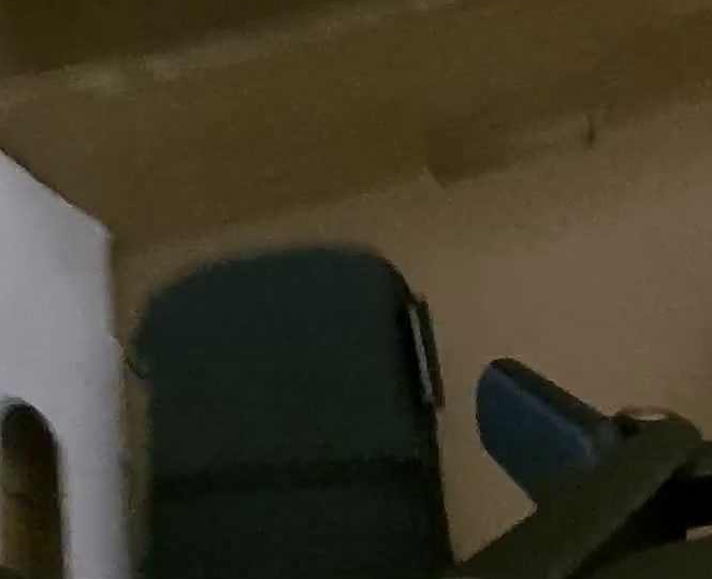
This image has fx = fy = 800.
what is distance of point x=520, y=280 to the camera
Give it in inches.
9.3in, roughly.
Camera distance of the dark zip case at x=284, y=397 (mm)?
I'd estimate 188mm.
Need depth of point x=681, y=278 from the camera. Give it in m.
0.229m or so.
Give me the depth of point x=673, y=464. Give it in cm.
The depth is 8.9cm.
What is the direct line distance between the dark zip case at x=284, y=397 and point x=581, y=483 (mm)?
Around 110mm.
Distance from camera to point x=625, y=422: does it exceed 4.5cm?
yep
